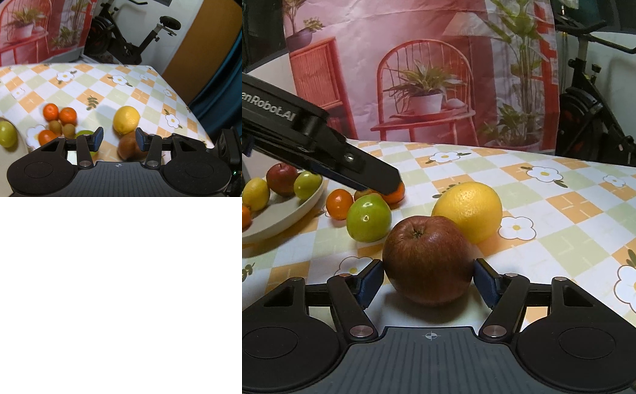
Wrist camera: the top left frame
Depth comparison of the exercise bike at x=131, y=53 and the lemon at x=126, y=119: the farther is the exercise bike.
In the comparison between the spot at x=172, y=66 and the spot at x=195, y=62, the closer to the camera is the spot at x=195, y=62.
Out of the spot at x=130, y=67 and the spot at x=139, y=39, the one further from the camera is the spot at x=139, y=39.
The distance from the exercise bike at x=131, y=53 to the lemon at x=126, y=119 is 1.029 metres.
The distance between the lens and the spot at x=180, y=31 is 1.001 metres.
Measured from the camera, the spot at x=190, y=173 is 0.043 metres away.
